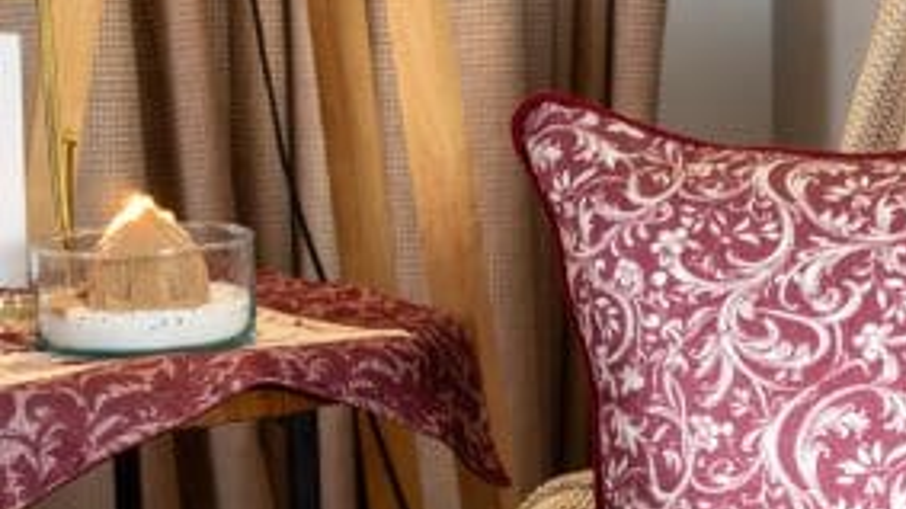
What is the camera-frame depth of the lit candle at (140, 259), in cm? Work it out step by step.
Edges: (87, 272), (208, 272)
Actual span across the view ≈ 6.6 cm
Span in pixels = 208 - 87 = 121 px
Focal length ≈ 4130 px
Depth = focal length · actual span / span in pixels = 4130 · 6.6 / 121 = 225.3 cm
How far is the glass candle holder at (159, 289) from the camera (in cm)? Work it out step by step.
Edges: (35, 299), (256, 280)
Actual span across the view ≈ 12.0 cm
Span in pixels = √((256 - 35)² + (299 - 280)²) = 222 px
Depth = focal length · actual span / span in pixels = 4130 · 12.0 / 222 = 223.2 cm
